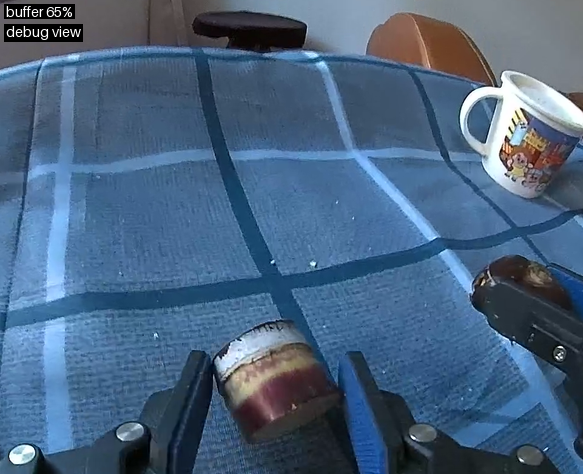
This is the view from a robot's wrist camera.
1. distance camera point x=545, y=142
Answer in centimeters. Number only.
26.2
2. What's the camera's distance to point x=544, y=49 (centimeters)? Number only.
187.0
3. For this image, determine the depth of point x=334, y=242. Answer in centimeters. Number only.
20.7
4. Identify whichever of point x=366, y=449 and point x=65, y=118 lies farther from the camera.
point x=65, y=118
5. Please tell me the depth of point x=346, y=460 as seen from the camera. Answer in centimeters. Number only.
11.8
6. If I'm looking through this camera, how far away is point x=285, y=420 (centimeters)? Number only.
9.8
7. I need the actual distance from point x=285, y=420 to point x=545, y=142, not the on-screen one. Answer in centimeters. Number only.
30.8
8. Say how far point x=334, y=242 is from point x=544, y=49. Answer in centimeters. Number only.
272.3
